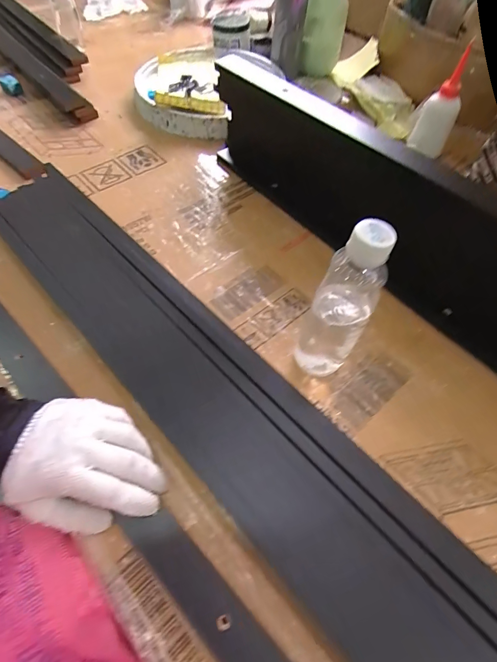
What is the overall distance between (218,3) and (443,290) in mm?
857

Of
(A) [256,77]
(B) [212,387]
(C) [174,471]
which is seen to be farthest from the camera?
(A) [256,77]

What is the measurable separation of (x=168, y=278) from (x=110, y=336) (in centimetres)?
10.4

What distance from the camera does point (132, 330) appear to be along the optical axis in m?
0.440

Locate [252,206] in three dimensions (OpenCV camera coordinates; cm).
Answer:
(0.6, -18.8, 55.7)

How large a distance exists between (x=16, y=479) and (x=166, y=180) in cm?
46.4

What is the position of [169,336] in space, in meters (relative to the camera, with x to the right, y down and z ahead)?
(-0.090, 0.006, 0.419)

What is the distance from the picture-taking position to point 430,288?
0.454 m

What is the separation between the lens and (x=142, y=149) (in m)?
0.601

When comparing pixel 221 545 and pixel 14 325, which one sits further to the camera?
pixel 14 325

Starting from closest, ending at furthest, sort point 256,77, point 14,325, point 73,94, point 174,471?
point 174,471, point 14,325, point 256,77, point 73,94

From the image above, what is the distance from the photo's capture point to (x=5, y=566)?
1.139 ft

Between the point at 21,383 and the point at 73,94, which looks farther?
the point at 73,94

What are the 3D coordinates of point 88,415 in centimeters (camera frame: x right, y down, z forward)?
(-13.9, 7.4, 31.9)

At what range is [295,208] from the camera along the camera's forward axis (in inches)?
22.37

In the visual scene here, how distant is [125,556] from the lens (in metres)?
0.308

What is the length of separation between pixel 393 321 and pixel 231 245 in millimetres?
238

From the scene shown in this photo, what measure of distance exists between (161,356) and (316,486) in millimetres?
215

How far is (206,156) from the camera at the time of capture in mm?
632

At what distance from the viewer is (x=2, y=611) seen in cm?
32.9

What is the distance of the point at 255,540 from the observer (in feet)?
1.058

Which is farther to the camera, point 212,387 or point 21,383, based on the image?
point 21,383

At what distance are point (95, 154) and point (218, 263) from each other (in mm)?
323
